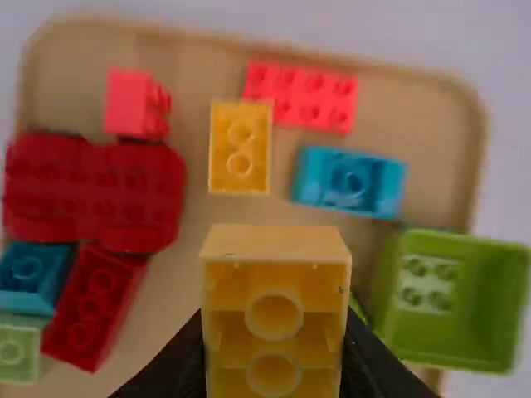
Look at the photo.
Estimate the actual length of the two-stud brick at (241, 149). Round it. About 2 in.
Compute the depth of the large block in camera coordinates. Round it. About 3 in.
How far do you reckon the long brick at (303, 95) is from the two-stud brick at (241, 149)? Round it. About 2 in.
